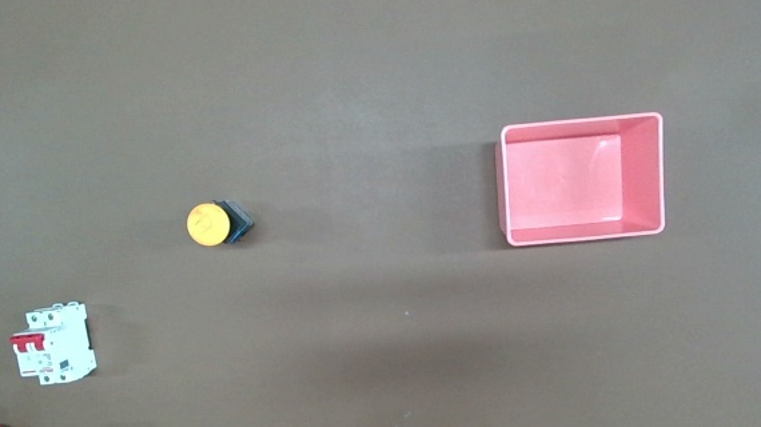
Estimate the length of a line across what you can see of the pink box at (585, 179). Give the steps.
True size ≈ 14.9 cm
Edges: (498, 187), (663, 172)
Apparent size = √((663 - 498)² + (187 - 172)²) = 166 px
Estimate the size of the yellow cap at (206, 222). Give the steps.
True size ≈ 3.8 cm
Edges: (193, 209), (223, 239)
Apparent size = √((223 - 193)² + (239 - 209)²) = 42 px
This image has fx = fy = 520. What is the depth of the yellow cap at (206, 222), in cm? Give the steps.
Depth = focal length × true size / apparent size = 520 × 3.8 / 42 = 47.0 cm
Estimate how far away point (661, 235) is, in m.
0.54
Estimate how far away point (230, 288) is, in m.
0.56
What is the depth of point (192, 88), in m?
0.53
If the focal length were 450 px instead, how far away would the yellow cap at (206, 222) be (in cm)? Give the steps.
Depth = focal length × true size / apparent size = 450 × 3.8 / 42 = 40.7 cm
